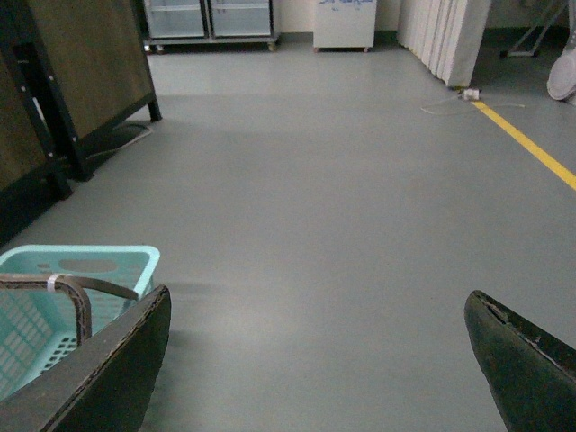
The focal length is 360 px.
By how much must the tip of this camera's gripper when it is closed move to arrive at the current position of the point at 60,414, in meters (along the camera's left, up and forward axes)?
(0.045, -0.009, -0.042)

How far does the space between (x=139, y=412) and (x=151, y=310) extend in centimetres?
2.3

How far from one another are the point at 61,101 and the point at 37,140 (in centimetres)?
16.9

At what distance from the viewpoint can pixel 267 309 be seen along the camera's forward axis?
79.8 cm

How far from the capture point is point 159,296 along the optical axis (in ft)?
0.296

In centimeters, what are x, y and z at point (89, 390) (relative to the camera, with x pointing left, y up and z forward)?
(3.6, -3.1, 6.4)

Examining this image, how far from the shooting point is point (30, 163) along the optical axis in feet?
3.604

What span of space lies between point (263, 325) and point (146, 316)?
27.88 inches

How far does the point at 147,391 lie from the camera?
3.36 inches

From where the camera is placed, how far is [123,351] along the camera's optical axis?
0.243ft

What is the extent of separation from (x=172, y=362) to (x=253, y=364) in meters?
0.160

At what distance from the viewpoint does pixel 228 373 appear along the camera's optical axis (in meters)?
0.676

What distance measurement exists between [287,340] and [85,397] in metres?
0.702

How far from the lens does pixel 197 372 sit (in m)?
0.679

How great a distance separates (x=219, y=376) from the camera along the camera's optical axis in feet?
2.198

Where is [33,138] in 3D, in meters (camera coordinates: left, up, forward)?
(0.802, 0.259, 1.118)

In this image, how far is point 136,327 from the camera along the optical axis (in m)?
0.079

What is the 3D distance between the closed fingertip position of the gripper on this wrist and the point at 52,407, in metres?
0.063

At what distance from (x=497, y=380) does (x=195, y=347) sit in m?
0.714

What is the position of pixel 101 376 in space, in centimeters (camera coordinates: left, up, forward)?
(3.5, -3.0, 6.7)
